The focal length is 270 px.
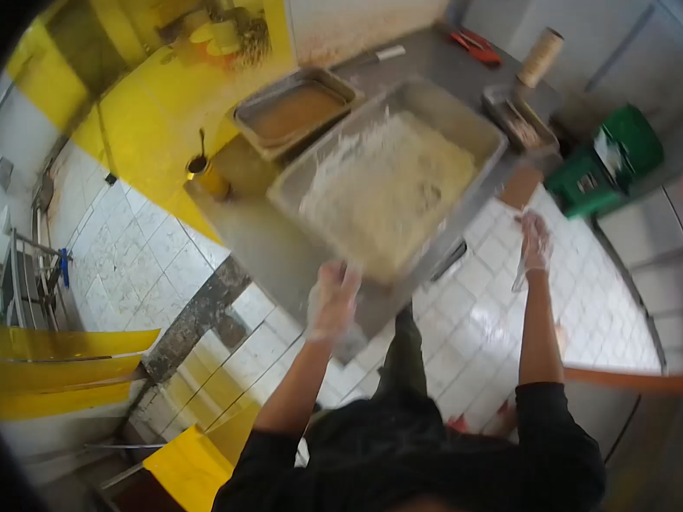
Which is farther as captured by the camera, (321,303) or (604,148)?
(604,148)

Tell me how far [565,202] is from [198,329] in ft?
8.118

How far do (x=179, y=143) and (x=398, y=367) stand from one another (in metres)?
0.843

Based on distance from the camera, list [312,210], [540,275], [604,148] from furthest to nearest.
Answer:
1. [604,148]
2. [312,210]
3. [540,275]

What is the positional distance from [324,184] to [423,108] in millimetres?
403

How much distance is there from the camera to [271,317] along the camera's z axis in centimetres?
133.4

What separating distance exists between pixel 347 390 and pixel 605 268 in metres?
1.975

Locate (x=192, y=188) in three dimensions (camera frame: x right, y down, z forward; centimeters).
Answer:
(-41.4, -18.3, 63.6)

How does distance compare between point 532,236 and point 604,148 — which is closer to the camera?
point 532,236

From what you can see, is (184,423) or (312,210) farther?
(184,423)

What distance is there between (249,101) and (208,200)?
11.60 inches

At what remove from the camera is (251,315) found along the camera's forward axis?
1322mm

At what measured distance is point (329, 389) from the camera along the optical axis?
1260 millimetres

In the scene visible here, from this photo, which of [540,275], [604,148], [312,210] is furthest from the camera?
[604,148]

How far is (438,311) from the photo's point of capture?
1.301 m

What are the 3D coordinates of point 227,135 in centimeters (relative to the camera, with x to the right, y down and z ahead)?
(-32.3, -32.8, 63.9)

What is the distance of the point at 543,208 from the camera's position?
1.446 meters

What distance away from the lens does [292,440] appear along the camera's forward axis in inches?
14.29

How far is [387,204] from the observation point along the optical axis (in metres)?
0.646

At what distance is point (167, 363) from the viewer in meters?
1.201

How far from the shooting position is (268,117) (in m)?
0.642

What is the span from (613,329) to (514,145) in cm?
180.2

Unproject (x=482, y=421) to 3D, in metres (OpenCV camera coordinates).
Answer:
(0.752, 0.929, 1.116)
